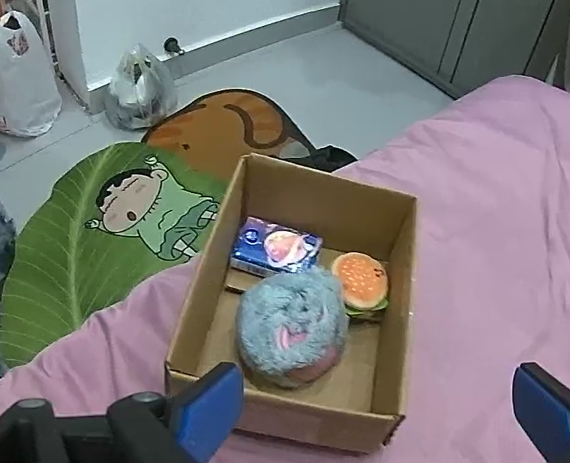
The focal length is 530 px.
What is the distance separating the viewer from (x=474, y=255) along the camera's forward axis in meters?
0.49

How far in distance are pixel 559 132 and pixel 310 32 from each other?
1190 millimetres

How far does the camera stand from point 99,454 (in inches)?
3.64

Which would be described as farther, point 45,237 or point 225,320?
point 45,237

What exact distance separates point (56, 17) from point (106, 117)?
0.32 m

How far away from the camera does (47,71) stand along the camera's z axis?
1166 mm

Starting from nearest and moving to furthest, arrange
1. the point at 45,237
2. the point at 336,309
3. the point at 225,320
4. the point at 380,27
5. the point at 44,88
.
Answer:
the point at 336,309 → the point at 225,320 → the point at 45,237 → the point at 44,88 → the point at 380,27

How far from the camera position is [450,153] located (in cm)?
58.5

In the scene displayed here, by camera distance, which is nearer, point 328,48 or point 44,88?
point 44,88

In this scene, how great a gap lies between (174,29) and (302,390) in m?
1.19

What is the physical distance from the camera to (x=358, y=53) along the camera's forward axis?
62.37 inches

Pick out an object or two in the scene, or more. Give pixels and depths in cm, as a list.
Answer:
- grey plush (290, 325): 37.0 cm

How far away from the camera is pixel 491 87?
699 millimetres

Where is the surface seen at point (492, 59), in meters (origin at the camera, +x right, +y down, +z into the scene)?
(0.551, -0.480, 1.309)

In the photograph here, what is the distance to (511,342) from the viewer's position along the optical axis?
42.8cm

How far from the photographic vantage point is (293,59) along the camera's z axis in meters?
1.53

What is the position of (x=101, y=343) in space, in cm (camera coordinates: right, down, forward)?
(-15.5, 9.0, 41.4)

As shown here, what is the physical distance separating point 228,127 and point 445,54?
26.47 inches
